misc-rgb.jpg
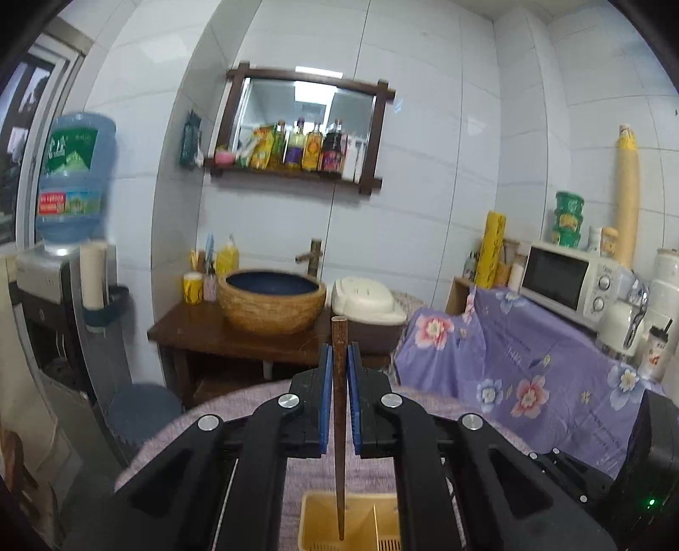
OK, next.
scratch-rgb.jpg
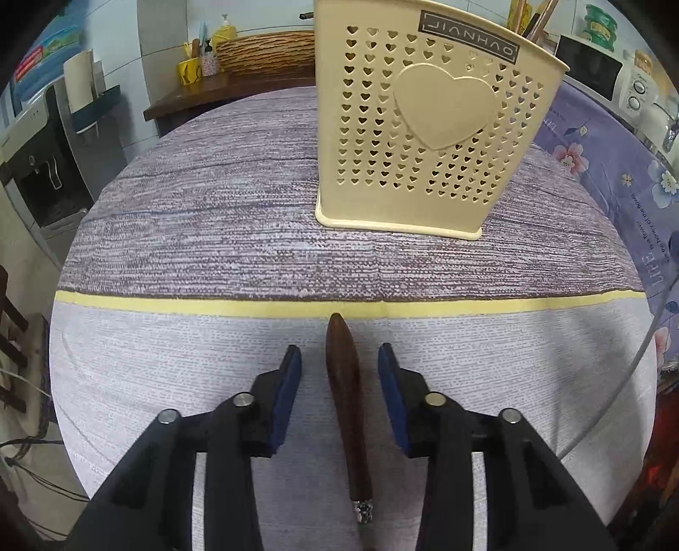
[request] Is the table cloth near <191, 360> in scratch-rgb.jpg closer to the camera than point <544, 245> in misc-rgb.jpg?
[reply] Yes.
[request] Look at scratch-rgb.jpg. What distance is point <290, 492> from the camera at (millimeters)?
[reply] 89
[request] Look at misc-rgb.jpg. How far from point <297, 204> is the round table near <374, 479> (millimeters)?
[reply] 1027
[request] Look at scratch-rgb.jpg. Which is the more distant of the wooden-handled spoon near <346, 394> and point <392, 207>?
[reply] point <392, 207>
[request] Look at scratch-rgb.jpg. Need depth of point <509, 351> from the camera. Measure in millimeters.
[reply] 134
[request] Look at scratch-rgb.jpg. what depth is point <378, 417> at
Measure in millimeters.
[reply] 113
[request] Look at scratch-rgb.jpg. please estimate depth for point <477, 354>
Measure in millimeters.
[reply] 133
